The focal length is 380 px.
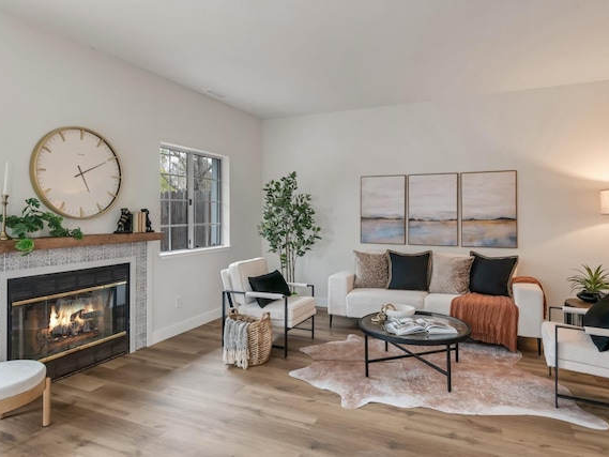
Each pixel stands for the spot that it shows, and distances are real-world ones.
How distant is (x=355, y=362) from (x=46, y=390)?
7.75ft

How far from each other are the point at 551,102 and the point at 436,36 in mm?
2182

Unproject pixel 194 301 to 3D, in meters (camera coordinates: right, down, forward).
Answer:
(-1.34, 0.89, 4.65)

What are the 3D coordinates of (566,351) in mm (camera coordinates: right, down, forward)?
(1827, 858, 2603)

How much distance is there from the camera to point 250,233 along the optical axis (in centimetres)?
578

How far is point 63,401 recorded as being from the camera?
9.06ft

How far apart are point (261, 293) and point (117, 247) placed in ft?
4.72

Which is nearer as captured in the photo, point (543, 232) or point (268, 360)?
point (268, 360)

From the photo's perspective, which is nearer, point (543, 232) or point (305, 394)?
point (305, 394)

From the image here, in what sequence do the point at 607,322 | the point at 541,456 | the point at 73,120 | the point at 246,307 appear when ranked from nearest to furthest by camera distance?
the point at 541,456 < the point at 607,322 < the point at 73,120 < the point at 246,307

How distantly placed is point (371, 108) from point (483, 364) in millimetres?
3524

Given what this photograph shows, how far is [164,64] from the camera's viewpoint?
3.77 metres

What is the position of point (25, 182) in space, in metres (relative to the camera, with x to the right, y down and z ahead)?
(-2.14, -0.35, 2.94)

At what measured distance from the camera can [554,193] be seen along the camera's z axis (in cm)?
441

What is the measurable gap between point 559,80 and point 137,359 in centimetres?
529

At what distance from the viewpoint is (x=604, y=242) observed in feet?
13.8

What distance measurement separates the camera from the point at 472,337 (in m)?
3.85

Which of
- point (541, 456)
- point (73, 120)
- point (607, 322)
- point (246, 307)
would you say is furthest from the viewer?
point (246, 307)

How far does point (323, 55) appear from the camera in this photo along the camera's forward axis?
3.51m

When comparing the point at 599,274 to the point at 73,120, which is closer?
the point at 73,120

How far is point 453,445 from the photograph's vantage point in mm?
2193

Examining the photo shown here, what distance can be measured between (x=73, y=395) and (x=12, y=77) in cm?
241

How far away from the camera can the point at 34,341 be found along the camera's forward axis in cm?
299
